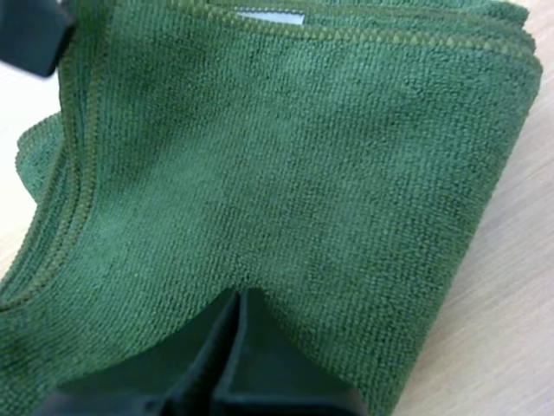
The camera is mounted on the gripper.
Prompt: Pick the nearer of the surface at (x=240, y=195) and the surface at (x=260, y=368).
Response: the surface at (x=260, y=368)

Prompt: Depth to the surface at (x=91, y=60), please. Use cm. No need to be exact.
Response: Roughly 13 cm from the viewpoint.

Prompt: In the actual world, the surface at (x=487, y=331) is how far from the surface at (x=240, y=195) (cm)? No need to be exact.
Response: Estimated: 10 cm.

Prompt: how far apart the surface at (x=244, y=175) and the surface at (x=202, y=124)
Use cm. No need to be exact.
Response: It comes to 3 cm.

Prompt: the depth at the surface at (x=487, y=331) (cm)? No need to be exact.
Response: 12 cm.

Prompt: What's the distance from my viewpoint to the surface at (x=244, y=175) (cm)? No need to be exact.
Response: About 12 cm from the camera.

